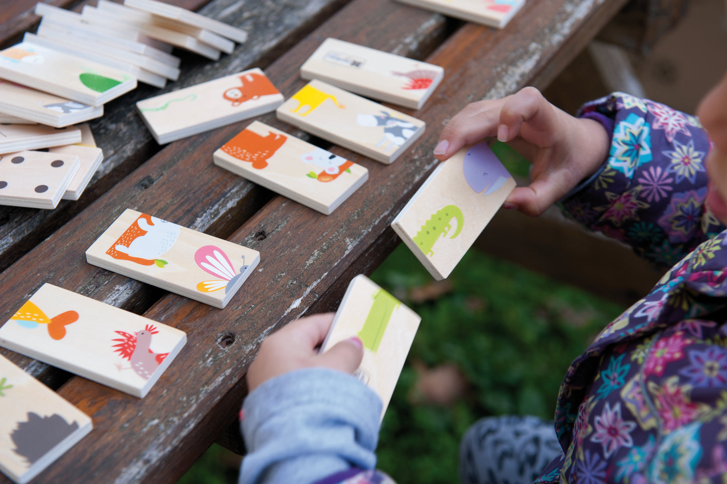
(1) Distance of the purple floral jacket seen at (664, 331) relative to point (59, 262)? A rough figure will do.
Solution: Roughly 36cm.
(2) How far is point (2, 344) from point (718, 357)? A rough figure will do.
Solution: Roughly 39cm.
(3) Compute the depth of point (313, 164) in camera coordinates. A rough figure will do.
Solution: Roughly 55cm.
(4) Check whether the distance from the camera to the purple floral jacket seen at (664, 331) exceeds 90cm. Reply YES or NO.
Solution: NO.
(5) what depth is point (59, 262) at
A rough figure will do.
Solution: Roughly 50cm.
(6) Compute the depth of point (718, 357) in camera coordinates. A rough figure will do.
Solution: Roughly 43cm.
(7) please estimate depth for point (2, 344)
A rough figure will do.
Solution: Roughly 46cm.
